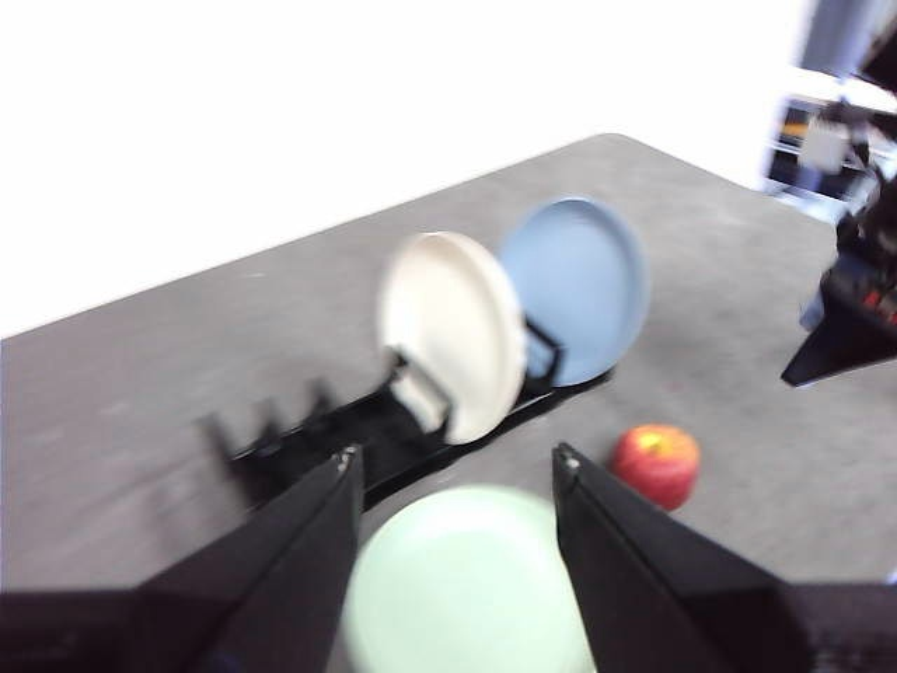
Scanning sideways across the image, starting from which edge, right or left, would the apple turn up later?
Answer: Left.
Suppose a half-photo thumbnail must exclude the apple. Which half, right or left, should it show?
Answer: Left.
